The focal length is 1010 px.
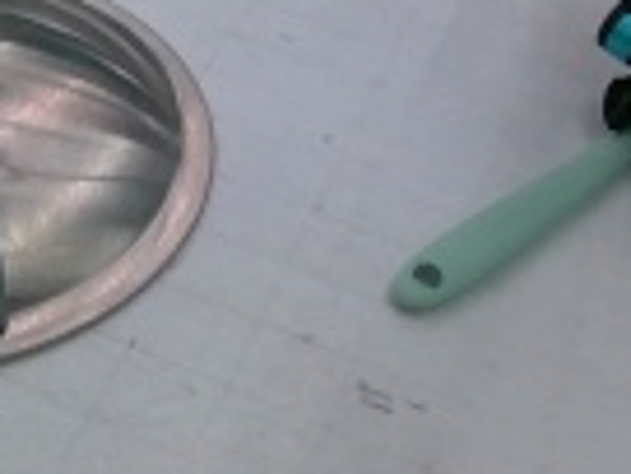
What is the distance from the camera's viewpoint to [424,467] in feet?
0.74

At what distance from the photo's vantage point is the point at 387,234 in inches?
10.52

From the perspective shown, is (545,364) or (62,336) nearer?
(62,336)

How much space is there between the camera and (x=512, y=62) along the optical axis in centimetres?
32.8

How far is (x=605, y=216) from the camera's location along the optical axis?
28.7cm

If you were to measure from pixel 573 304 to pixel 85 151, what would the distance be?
132mm

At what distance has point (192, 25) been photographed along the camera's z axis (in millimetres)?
310

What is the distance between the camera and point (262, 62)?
1.000ft

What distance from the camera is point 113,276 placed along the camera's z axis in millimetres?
238

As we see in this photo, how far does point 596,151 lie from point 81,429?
0.17 meters

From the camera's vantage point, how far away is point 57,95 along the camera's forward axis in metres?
0.27

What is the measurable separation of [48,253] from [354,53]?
124mm

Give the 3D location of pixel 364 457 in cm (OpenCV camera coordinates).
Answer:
(1.0, 4.7, 22.4)

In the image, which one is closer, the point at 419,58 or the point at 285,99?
the point at 285,99

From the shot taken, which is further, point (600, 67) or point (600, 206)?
point (600, 67)

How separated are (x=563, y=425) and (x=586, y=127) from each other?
109mm

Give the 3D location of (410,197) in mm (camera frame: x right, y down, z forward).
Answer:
(26, -11, 278)
